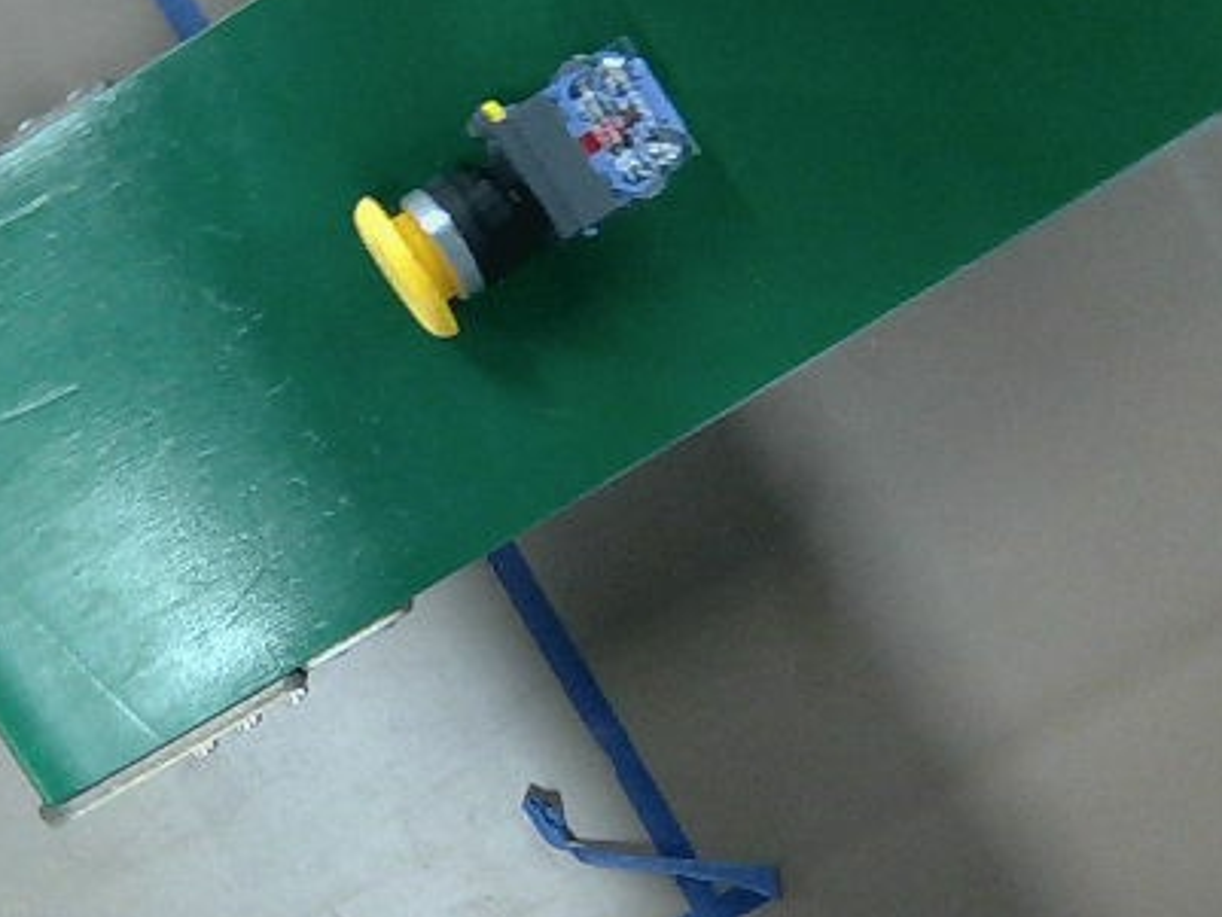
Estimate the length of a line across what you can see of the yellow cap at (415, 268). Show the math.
Physical size ≈ 3.7 cm
Opposite edges: (369, 199), (455, 328)
Size in the image = √((455 - 369)² + (328 - 199)²) = 155 px
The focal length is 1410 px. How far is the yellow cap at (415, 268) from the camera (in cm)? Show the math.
Depth = focal length × physical size / size in the image = 1410 × 3.7 / 155 = 33.7 cm
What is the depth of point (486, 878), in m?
0.453
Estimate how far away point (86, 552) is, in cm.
36.3
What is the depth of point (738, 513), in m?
0.439
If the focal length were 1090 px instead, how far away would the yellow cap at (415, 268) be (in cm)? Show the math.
Depth = focal length × physical size / size in the image = 1090 × 3.7 / 155 = 26.0 cm
